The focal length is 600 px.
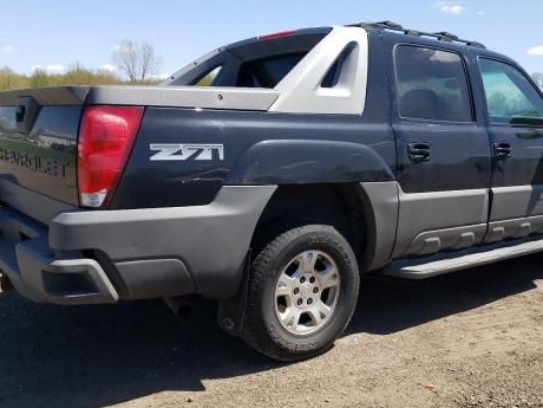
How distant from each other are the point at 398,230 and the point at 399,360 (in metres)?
0.85

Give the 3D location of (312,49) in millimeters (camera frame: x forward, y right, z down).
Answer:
(4044, 274, -1034)

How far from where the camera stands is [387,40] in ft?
13.6

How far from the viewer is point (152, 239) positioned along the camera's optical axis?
3057 mm

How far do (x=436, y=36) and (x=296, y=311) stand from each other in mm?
2480

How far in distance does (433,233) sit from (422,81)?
3.60 feet

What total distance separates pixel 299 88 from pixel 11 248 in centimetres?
203

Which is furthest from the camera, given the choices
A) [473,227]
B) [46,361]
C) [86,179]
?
[473,227]

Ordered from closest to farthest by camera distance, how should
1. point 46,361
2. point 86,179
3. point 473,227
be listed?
point 86,179, point 46,361, point 473,227

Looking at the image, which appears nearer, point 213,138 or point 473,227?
point 213,138

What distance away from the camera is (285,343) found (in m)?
3.58

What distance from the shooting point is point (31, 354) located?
3852 mm

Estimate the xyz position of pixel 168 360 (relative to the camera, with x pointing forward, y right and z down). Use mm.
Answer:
(3795, -642, 973)

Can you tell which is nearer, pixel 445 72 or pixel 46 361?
pixel 46 361

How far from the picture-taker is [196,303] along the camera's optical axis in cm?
475

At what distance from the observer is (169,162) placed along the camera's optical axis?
3.07m

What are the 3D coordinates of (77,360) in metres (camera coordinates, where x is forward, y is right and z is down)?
(3.78, -1.19, 0.96)

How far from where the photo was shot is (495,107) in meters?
4.81

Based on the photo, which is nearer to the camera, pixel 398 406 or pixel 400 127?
pixel 398 406

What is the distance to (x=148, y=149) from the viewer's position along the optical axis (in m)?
3.02

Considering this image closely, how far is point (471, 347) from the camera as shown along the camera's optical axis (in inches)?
156

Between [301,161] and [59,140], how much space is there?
1.31 metres

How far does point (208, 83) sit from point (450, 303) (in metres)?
2.87
